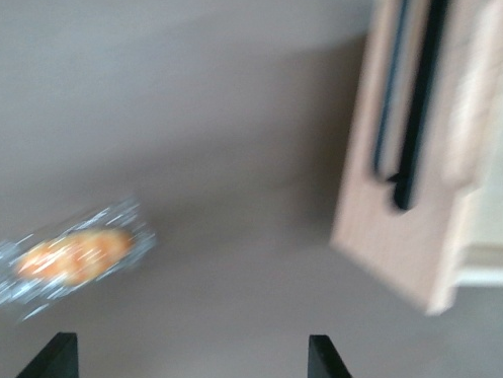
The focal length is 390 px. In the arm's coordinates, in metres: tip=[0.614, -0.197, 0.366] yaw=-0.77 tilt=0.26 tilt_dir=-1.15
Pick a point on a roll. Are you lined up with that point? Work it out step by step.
Roll: at (71, 255)
Spot straight below the gripper: (139, 163)
Offset right in the image ≈ -0.094 m
Offset up in the image ≈ -0.112 m
Image right, in the arm's axes = (cos(yaw), sin(yaw)) = (cos(-0.77), sin(-0.77)) = (0.718, -0.696)
Image up, in the arm's axes = (-sin(yaw), cos(yaw)) = (0.696, 0.718)
Move = offset right · image right + offset up · image up = -0.094 · (0.718, -0.696) + (-0.112) · (0.696, 0.718) = (-0.145, -0.015) m
New position = tip + move = (0.614, -0.197) + (-0.145, -0.015) = (0.469, -0.212) m
Distance to move = √((-0.145)² + (-0.015)²) = 0.146 m
Lined up (within 0.02 m)? 0.146 ≥ 0.02, so no
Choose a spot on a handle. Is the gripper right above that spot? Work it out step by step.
Handle: at (419, 79)
Spot straight below the gripper: (139, 163)
Offset right in the image ≈ 0.200 m
Offset up in the image ≈ 0.099 m
Image right, in the arm's axes = (cos(yaw), sin(yaw)) = (cos(-0.77), sin(-0.77)) = (0.718, -0.696)
Image up, in the arm's axes = (-sin(yaw), cos(yaw)) = (0.696, 0.718)
Move = offset right · image right + offset up · image up = 0.200 · (0.718, -0.696) + 0.099 · (0.696, 0.718) = (0.213, -0.068) m
New position = tip + move = (0.614, -0.197) + (0.213, -0.068) = (0.827, -0.265) m
Distance to move = √(0.213² + (-0.068)²) = 0.224 m
Lined up (within 0.02 m)? 0.224 ≥ 0.02, so no
